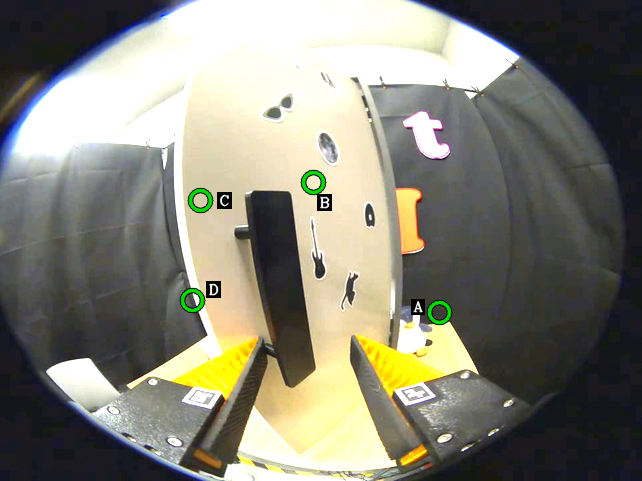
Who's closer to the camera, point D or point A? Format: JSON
{"answer": "point A"}
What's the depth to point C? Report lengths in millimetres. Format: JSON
{"answer_mm": 110}
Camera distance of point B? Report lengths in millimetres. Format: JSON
{"answer_mm": 201}
